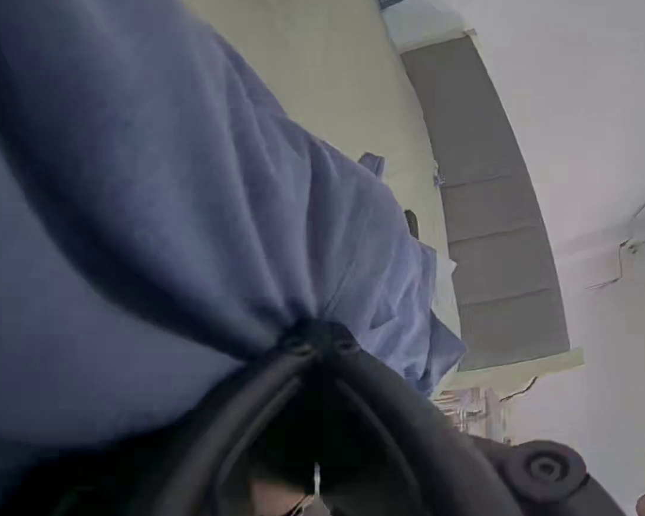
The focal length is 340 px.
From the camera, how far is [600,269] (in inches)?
118.45

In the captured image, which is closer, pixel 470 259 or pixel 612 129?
pixel 470 259

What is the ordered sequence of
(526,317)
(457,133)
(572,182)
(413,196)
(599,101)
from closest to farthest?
(413,196)
(526,317)
(457,133)
(599,101)
(572,182)

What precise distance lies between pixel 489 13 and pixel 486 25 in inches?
2.37

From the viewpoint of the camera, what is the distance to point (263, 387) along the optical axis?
0.280 feet

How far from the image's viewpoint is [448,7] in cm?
96.1

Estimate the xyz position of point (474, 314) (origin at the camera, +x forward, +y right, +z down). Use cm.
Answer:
(76.8, 36.8, 15.1)

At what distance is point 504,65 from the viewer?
1.22m

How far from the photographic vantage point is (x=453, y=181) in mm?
872

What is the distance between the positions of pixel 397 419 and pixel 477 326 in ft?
2.58

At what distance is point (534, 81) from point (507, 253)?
46.31 inches

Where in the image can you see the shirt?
(33,160)

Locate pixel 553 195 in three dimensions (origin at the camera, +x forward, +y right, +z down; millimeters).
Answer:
(2531, 2091, -462)

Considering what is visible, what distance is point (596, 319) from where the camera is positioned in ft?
9.61

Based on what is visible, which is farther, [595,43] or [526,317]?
[595,43]

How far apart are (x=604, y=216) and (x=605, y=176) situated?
1.488 feet

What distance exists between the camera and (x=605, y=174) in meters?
2.17

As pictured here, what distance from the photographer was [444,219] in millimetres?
852
